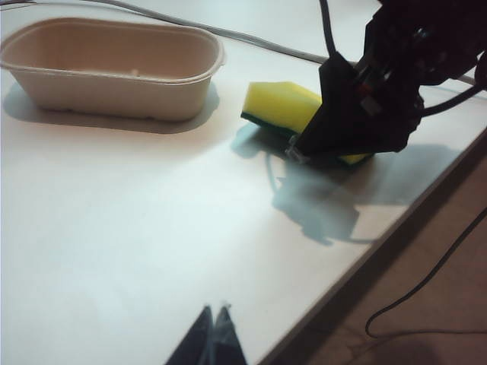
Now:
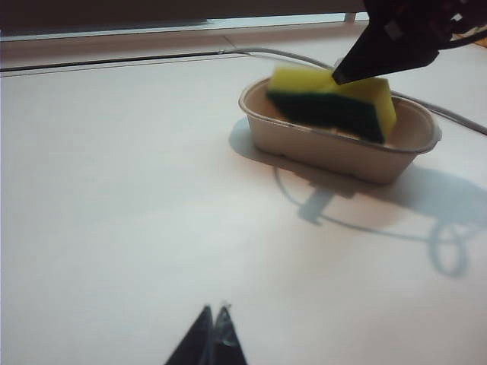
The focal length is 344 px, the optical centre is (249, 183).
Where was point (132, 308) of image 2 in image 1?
out of view
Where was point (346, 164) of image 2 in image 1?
[139, 106]
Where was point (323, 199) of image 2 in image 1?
[119, 149]
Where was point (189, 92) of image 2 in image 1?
out of view
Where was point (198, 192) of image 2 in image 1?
out of view
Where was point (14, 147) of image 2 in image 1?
out of view
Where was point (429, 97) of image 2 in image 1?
[236, 26]
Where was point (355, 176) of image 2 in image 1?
[154, 117]
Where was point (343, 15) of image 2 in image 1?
out of view
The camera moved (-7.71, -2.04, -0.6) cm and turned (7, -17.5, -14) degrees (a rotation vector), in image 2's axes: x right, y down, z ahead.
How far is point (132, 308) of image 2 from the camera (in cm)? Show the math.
Match in image 1: out of view, so can't triangulate
Depth by eye ≈ 22.0 cm
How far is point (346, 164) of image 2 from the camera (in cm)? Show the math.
Match in image 1: (139, 106)
Lens distortion: small
Corrected for the turn = (139, 106) rotated by (-7, 17.5, 14) degrees = (263, 141)
Disparity in x = 263 - 346 = -83 px
Pixels from centre = 263 - 249 = 14 px
Depth = (focal length × move right - pixels from centre × move ahead) / disparity = (344 × (-7.71) - 14 × (-0.6)) / (-83) = (-2652.24 - (-8.4)) / (-83) = -2643.84 / (-83) = 31.9 cm
